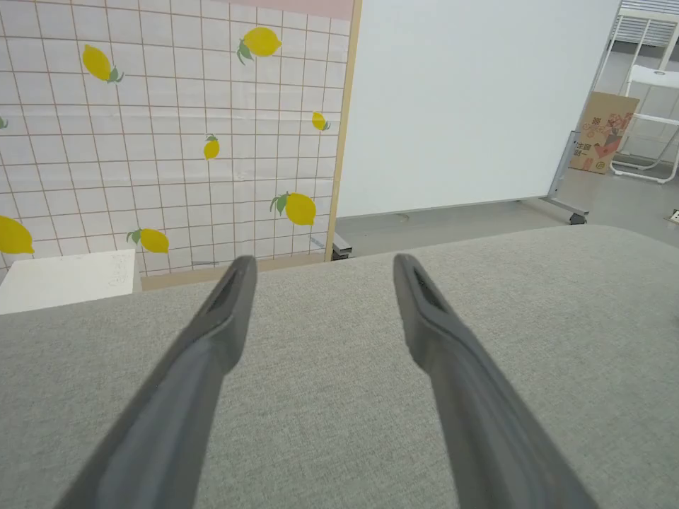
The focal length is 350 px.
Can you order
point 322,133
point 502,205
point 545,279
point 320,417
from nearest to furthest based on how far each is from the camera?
1. point 320,417
2. point 545,279
3. point 322,133
4. point 502,205

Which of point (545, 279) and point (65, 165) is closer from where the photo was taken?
point (545, 279)

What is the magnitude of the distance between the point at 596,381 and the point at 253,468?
0.231 metres

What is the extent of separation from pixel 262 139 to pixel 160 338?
0.581 m

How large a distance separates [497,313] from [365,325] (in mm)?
118

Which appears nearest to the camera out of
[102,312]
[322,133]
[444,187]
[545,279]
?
[102,312]

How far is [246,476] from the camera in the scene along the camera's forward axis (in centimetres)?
16.4

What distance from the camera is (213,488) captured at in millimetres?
157

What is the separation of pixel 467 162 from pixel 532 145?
0.321 meters

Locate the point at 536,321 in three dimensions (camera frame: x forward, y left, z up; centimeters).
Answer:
(30.0, -16.1, -5.5)

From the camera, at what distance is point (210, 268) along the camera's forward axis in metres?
0.823

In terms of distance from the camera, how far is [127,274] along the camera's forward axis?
639 mm

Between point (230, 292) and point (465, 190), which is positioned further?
point (465, 190)

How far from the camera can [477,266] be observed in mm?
380

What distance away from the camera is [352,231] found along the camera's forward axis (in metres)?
1.256

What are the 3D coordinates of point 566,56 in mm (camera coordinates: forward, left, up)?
(1232, -796, 697)

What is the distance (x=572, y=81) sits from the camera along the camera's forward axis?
1309 millimetres

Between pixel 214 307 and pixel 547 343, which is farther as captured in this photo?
pixel 547 343

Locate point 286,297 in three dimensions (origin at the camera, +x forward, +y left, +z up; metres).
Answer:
(0.294, 0.046, -0.037)

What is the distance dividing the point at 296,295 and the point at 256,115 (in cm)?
53.2

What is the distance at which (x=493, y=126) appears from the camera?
4.074 ft

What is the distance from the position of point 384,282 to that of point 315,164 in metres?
0.548

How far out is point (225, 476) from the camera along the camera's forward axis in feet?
0.533
